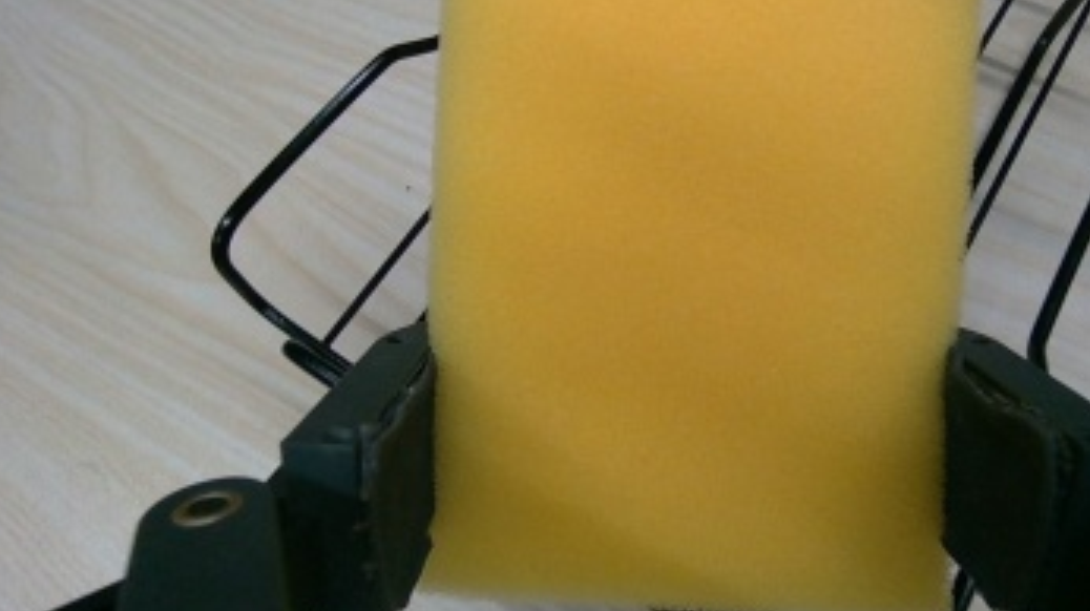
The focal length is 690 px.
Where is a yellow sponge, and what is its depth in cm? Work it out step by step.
Pixel: (704, 114)
Edge pixels: (431, 262), (960, 281)
Apparent span = sqrt((960 - 431)^2 + (281 - 262)^2) = 529 px
Actual span ≈ 6.9 cm
Depth = focal length * actual span / apparent span = 690 * 6.9 / 529 = 9.0 cm
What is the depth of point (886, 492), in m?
0.089
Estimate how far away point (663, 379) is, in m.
0.089
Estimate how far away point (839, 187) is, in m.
0.087
